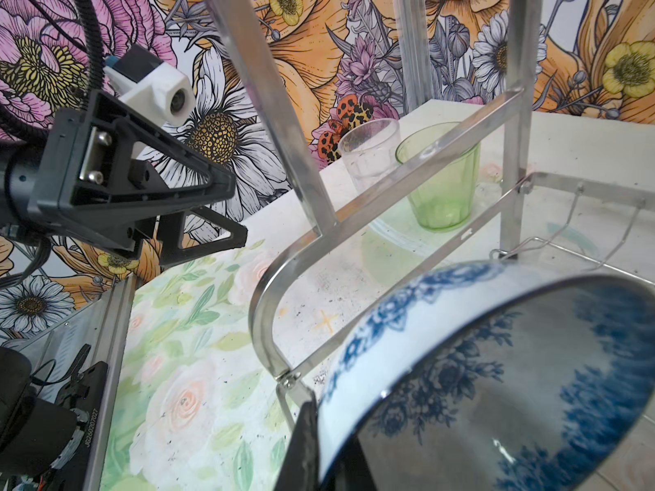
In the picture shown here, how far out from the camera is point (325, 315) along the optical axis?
30.6 centimetres

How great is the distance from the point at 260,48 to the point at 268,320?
118mm

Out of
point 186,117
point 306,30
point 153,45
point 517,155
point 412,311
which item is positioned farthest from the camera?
point 306,30

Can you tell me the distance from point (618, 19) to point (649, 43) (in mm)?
43

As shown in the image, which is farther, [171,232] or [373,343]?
[171,232]

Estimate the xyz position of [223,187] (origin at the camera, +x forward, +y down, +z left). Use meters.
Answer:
(0.166, -0.032, 0.063)

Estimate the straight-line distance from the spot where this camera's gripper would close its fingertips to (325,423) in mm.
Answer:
27

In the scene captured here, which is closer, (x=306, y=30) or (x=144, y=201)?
(x=144, y=201)

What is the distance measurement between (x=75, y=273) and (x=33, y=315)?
113 mm

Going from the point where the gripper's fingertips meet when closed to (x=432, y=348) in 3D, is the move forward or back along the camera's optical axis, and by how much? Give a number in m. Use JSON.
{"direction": "back", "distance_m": 0.036}

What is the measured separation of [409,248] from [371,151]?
12.1 cm

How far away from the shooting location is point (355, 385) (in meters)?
0.063

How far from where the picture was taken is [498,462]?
11.8cm

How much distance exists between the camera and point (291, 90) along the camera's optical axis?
0.545 metres

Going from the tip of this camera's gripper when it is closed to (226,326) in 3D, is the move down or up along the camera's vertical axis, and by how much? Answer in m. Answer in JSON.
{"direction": "down", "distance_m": 0.044}

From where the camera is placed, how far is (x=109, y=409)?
32.6 centimetres

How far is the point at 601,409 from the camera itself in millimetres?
106

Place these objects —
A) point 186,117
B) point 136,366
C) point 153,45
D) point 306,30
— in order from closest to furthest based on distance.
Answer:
point 186,117
point 136,366
point 153,45
point 306,30

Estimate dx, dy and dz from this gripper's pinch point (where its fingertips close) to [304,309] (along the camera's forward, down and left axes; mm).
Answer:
(232, 17, 25)

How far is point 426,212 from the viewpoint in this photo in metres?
0.316

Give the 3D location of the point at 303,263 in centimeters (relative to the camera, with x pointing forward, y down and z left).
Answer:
(14.9, 1.0, 1.4)

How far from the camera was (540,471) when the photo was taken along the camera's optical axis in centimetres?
11.5

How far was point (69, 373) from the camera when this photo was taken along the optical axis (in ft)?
1.141

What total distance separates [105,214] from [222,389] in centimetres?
21.8

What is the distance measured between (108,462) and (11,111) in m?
0.469

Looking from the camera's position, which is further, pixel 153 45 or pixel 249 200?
pixel 249 200

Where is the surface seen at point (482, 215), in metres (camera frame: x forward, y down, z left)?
(0.210, -0.020, -0.116)
